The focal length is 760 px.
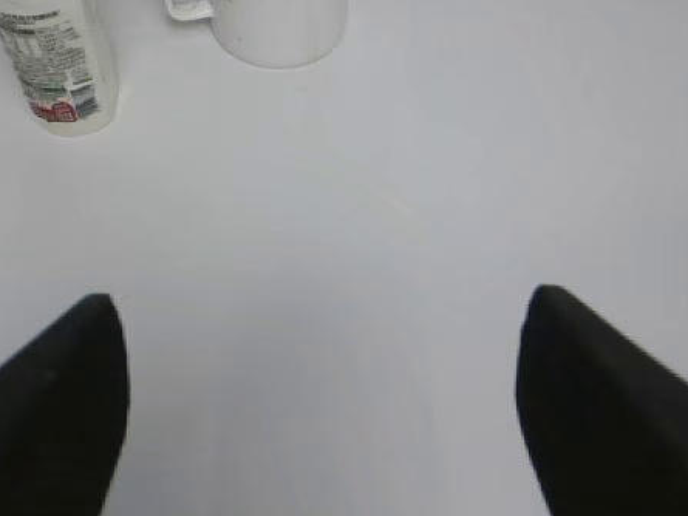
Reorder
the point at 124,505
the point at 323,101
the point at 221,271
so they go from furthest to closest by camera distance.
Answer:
1. the point at 323,101
2. the point at 221,271
3. the point at 124,505

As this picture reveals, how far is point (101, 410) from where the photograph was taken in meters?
0.109

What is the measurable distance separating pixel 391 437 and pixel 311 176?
152 millimetres

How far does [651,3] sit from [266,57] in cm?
27.3

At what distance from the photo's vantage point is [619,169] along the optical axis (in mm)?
439

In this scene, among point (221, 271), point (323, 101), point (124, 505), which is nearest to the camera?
point (124, 505)

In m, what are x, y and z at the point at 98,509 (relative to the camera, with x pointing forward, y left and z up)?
(0.111, 0.035, -0.035)

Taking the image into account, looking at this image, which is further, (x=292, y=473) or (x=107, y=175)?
(x=107, y=175)

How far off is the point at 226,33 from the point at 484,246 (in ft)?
0.676

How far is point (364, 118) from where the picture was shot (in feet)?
1.474

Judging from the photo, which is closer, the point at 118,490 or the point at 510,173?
the point at 118,490

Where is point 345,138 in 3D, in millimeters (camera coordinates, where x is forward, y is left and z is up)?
(441, -1, 70)

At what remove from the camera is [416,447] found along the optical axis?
13.70 inches

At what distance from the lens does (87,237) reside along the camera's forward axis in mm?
395

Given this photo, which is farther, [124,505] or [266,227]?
[266,227]

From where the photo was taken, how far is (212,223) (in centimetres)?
40.4

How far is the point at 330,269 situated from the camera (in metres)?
0.393

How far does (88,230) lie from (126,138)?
0.065m

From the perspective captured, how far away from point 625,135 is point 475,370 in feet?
0.608

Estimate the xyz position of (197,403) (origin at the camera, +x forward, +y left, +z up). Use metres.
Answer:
(0.352, 0.067, -0.066)

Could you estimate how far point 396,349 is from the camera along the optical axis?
0.372 meters

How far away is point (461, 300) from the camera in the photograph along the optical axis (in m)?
0.388

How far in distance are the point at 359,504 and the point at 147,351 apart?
12.0 centimetres
